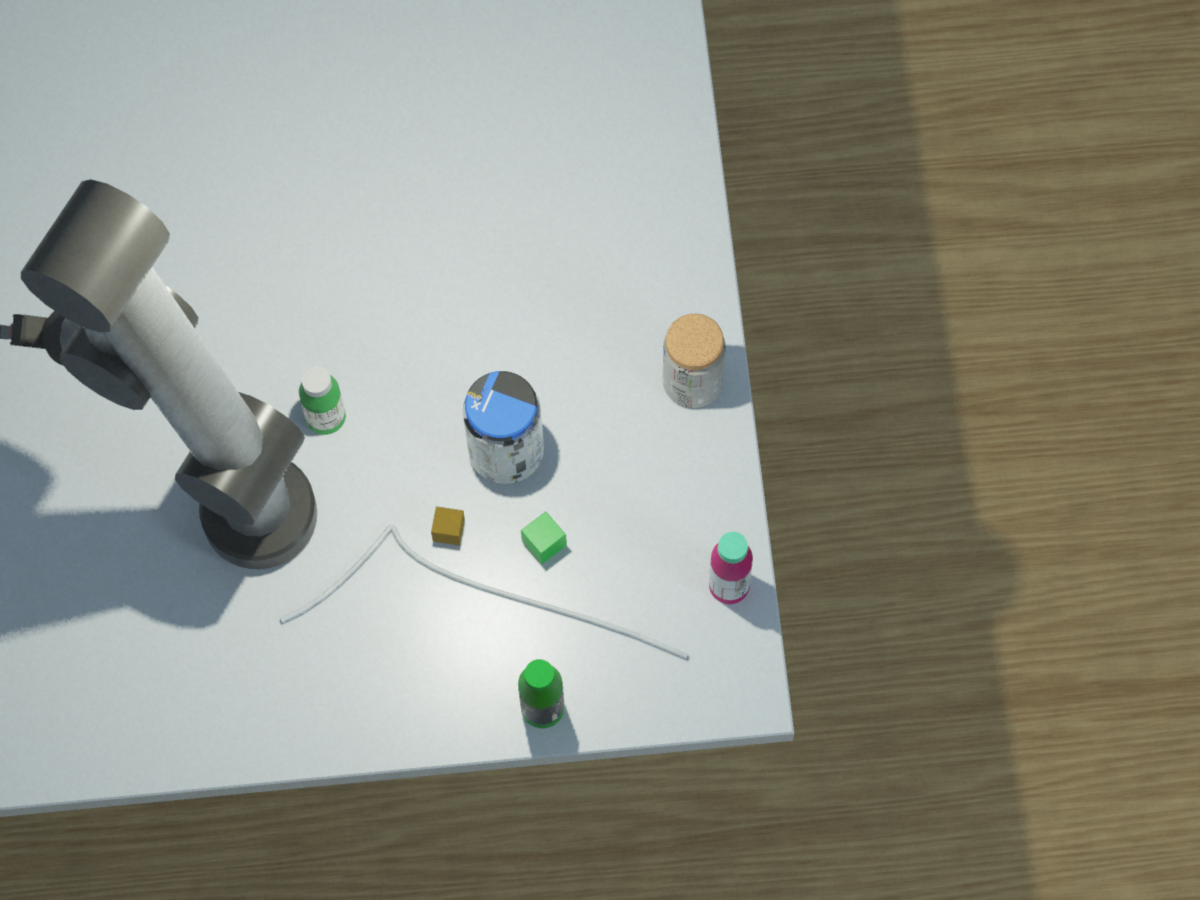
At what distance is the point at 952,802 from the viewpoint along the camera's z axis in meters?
3.740

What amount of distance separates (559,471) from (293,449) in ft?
1.056

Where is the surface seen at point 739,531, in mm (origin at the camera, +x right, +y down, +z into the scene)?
(149, 87, 3010)

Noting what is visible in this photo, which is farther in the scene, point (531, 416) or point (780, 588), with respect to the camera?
point (780, 588)

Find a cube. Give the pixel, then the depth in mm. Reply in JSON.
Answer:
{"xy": [447, 525], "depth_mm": 2985}

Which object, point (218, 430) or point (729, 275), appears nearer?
point (218, 430)

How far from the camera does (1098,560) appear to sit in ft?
12.678

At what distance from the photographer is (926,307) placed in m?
4.009

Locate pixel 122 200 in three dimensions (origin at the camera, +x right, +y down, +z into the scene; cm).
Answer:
(-42.3, -22.1, 249.7)

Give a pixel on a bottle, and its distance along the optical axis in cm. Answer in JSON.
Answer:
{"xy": [321, 401], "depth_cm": 298.4}

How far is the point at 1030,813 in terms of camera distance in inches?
146.99

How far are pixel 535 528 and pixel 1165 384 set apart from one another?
4.331ft

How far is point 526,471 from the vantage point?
118.64 inches

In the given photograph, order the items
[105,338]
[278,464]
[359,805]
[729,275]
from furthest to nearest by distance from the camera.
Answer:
[359,805], [729,275], [278,464], [105,338]

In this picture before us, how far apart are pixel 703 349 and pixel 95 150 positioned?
75.4 cm

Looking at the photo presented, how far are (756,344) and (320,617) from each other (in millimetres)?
1181

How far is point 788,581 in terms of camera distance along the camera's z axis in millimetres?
3858

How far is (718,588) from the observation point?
2.945 m

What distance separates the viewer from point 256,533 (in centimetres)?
297.0
